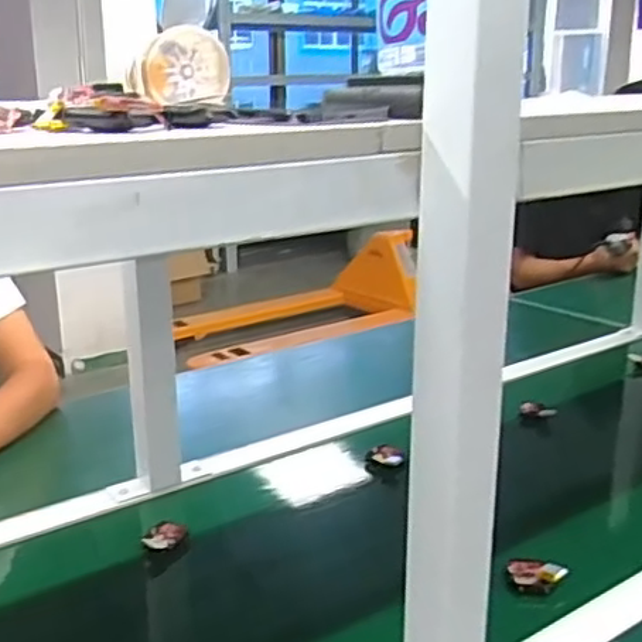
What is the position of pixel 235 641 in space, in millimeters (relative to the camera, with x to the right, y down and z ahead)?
(-100, 372, 916)

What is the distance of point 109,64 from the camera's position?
771 millimetres

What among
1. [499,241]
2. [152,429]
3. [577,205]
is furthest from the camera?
[577,205]

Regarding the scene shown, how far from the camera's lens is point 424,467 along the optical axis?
0.510 meters

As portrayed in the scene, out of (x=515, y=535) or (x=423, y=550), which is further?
(x=515, y=535)

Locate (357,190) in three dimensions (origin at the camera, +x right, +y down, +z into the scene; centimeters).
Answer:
(2.0, -7.3, 45.0)

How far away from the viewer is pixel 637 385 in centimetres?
129.8

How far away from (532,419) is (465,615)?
545mm

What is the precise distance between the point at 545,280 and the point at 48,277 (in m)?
1.613

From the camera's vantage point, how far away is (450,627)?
1.732ft

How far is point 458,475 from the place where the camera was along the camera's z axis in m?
0.498

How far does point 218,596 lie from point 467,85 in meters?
0.691

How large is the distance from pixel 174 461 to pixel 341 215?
50.5 centimetres

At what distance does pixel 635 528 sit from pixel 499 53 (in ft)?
4.186

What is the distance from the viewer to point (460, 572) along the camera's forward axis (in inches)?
20.29

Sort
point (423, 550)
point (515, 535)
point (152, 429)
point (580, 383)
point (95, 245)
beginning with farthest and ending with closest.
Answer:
point (580, 383)
point (515, 535)
point (152, 429)
point (423, 550)
point (95, 245)

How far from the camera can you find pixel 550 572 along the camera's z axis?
72.2 cm

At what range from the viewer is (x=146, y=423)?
0.851 meters

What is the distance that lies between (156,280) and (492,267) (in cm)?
43.6

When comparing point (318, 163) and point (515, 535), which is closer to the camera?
point (318, 163)

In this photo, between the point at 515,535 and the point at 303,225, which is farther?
the point at 515,535

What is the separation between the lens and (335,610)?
89.7 centimetres

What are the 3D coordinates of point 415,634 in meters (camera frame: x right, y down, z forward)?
(0.064, 0.214, 0.548)
